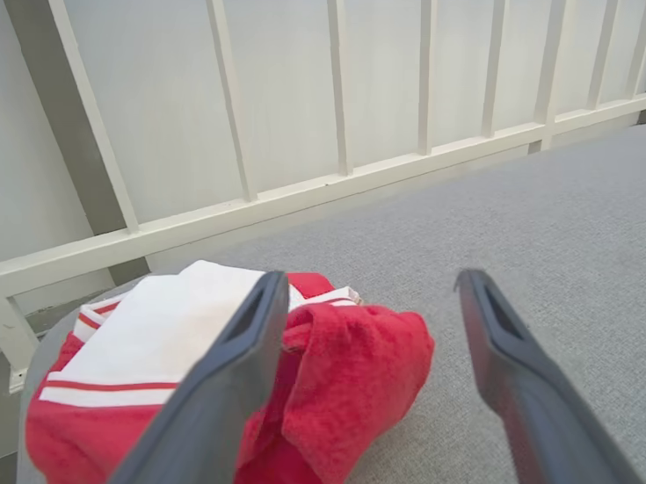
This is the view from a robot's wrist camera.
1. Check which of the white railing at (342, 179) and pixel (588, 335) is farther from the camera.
the white railing at (342, 179)
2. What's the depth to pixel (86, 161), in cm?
approx. 78.7 centimetres
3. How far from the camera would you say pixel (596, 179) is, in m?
approx. 0.452 metres
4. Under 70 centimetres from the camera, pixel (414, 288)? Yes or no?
yes
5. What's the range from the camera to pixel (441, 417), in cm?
approx. 21.8 centimetres
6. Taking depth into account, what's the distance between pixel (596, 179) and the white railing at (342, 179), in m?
approx. 0.432 metres
